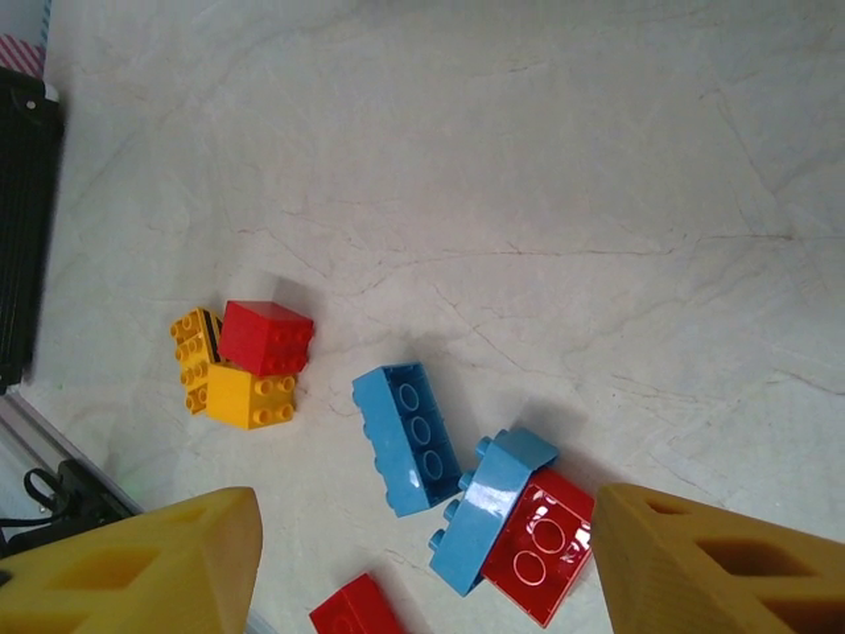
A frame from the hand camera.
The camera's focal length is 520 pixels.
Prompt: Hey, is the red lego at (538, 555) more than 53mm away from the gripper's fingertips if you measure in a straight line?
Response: Yes

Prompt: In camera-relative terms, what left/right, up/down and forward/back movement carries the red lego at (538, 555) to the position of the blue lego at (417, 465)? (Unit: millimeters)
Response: 46mm left; 29mm up; 21mm forward

